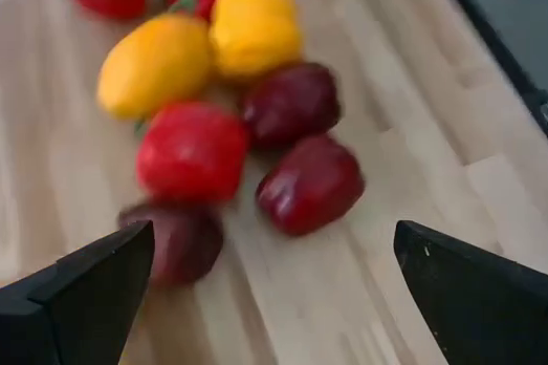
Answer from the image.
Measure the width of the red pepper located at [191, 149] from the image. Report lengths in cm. about 7.1 cm
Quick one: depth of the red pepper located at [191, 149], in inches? about 9.0 in
